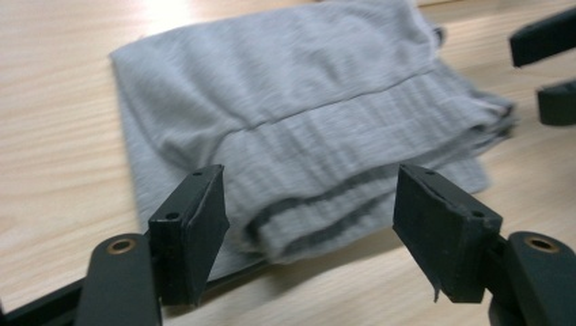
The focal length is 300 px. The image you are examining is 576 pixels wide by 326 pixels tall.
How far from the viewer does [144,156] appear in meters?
0.169

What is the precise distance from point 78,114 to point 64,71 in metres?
0.050

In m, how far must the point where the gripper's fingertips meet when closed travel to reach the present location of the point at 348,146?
0.030

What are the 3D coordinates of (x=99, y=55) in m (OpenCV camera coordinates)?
(-0.144, -0.083, 0.225)

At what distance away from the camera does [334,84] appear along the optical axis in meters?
0.159

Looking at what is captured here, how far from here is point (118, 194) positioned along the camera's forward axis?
154 mm

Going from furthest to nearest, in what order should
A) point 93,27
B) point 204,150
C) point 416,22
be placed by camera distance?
point 93,27, point 416,22, point 204,150

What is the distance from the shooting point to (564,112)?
14.2 cm

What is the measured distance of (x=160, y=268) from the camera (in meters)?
0.065

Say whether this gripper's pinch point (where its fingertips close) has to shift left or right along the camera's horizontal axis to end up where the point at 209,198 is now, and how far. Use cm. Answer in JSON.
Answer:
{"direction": "left", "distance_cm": 3.1}

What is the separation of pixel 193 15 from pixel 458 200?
0.923 feet

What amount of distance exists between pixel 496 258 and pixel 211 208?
68 millimetres

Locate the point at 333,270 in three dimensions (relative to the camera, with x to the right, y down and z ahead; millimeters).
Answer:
(21, 51, 138)

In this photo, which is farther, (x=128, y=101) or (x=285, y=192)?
(x=128, y=101)

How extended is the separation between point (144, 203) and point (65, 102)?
0.102 m

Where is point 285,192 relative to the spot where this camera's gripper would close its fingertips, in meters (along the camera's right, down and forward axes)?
(-0.010, 0.004, 0.001)

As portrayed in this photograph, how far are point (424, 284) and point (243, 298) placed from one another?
0.276 feet

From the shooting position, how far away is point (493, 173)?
0.184 metres

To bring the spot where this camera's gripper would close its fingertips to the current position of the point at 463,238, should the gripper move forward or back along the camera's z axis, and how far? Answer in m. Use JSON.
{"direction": "back", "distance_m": 0.049}

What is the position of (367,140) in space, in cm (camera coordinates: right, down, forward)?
(3.7, -1.1, 13.7)

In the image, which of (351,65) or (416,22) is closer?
(351,65)

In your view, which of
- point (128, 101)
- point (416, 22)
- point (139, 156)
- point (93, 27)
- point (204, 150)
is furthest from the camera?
point (93, 27)

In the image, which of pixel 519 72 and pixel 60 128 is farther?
pixel 519 72

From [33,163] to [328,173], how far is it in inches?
6.33

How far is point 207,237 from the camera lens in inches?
3.03

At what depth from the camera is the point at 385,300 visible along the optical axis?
132 millimetres

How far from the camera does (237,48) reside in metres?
0.198
